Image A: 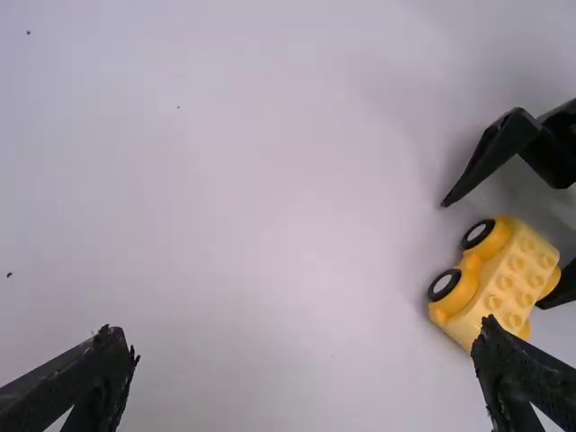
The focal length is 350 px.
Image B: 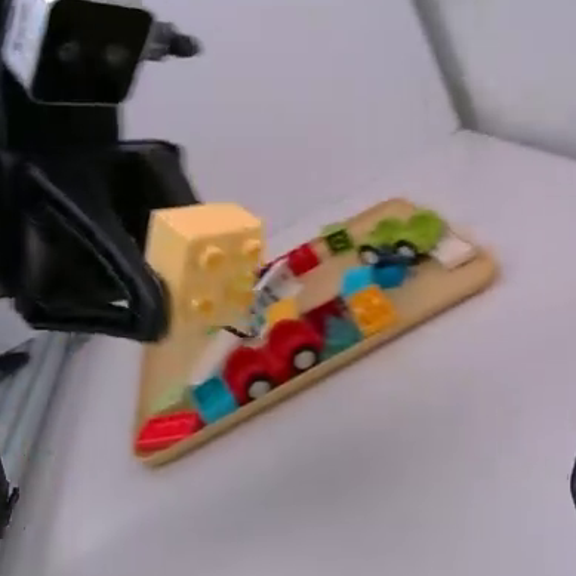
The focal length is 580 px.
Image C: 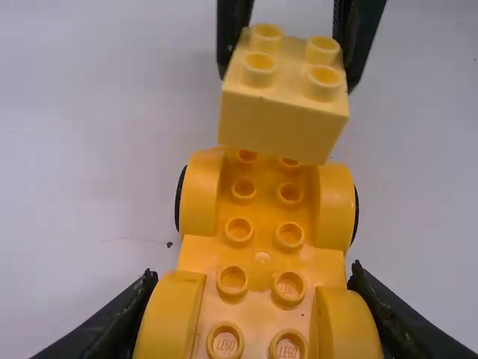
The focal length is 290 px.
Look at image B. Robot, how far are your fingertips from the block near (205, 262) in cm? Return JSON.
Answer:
{"answer_cm": 9}
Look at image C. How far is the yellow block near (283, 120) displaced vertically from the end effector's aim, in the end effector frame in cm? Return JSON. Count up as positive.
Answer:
{"up_cm": 5}
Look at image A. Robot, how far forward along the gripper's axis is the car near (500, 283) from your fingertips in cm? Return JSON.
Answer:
{"answer_cm": 11}
